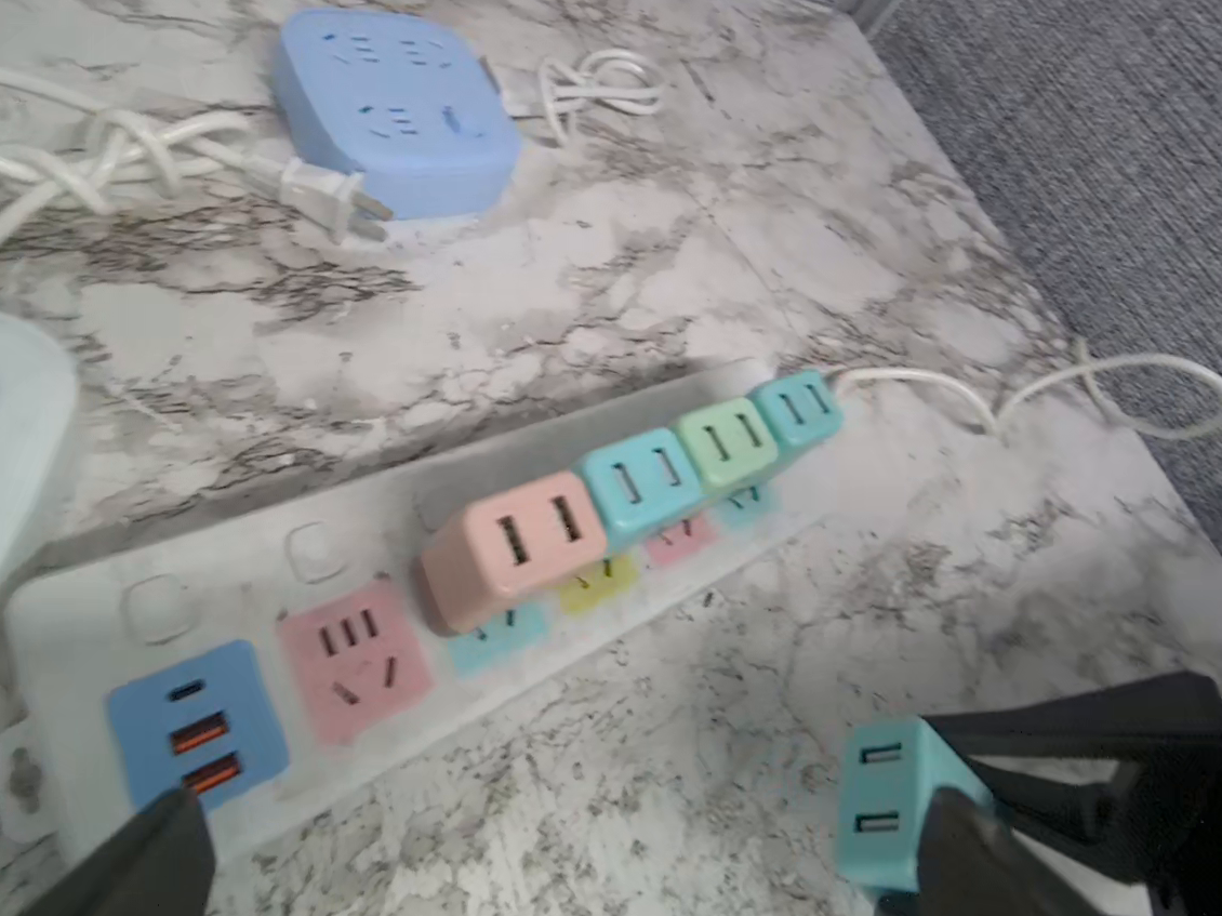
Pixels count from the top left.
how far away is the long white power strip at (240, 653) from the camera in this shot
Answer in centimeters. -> about 19 cm
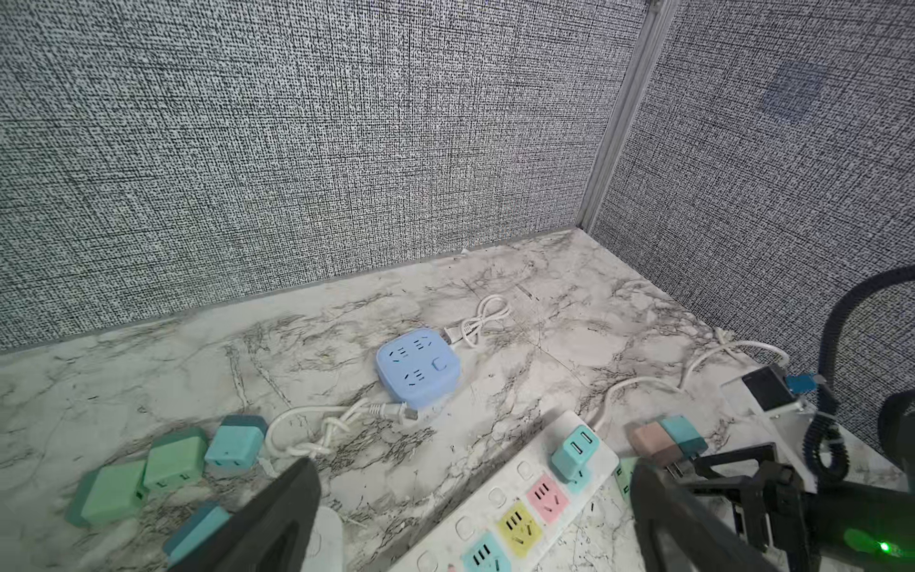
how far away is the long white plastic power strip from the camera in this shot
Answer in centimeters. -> about 30 cm
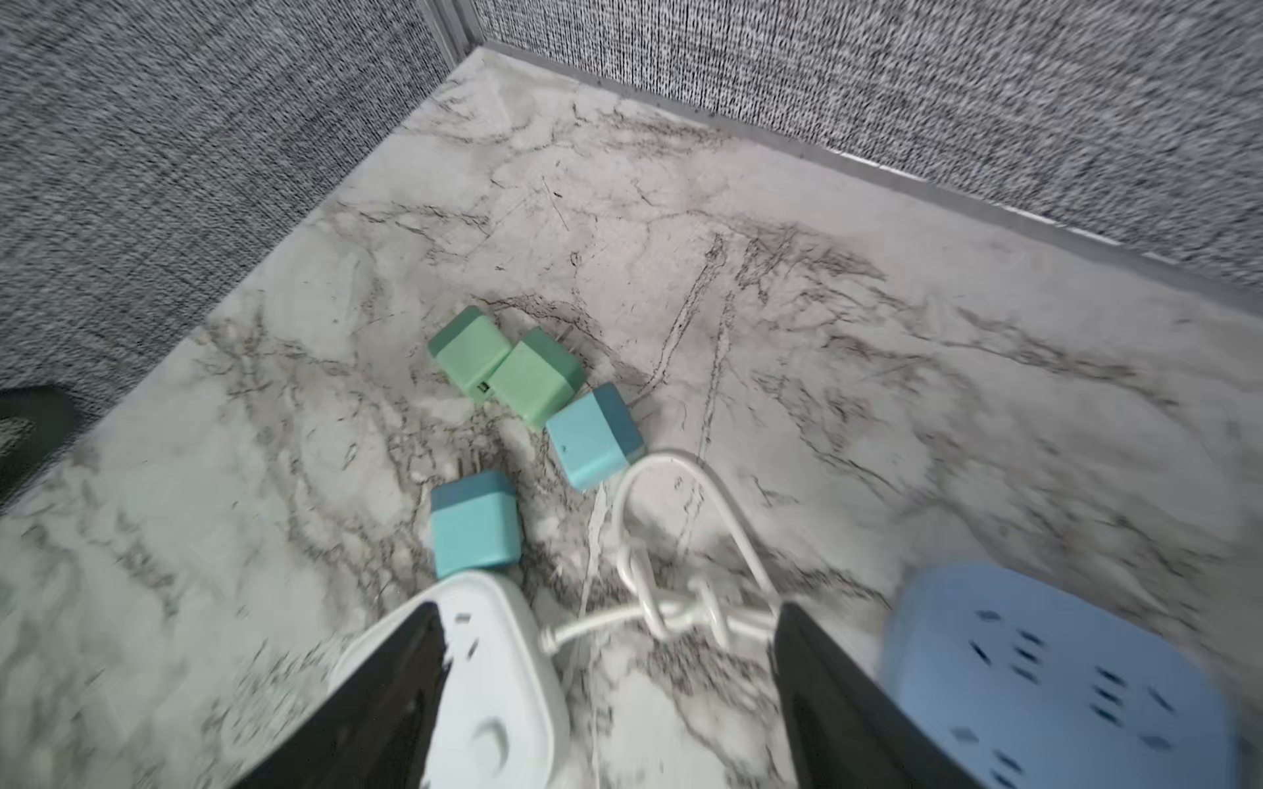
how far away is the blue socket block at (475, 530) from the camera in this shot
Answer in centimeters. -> about 23 cm
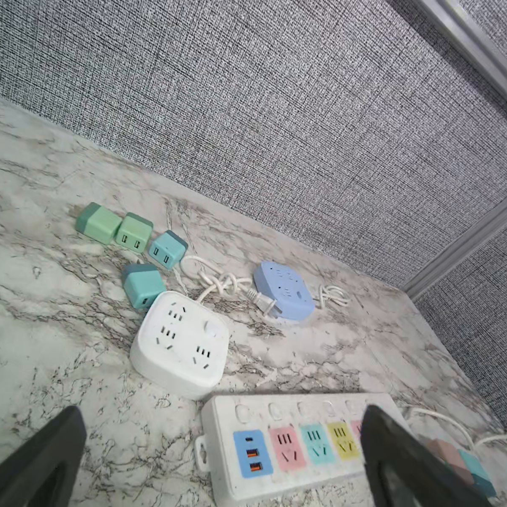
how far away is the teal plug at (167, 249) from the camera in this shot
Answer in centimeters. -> about 39 cm
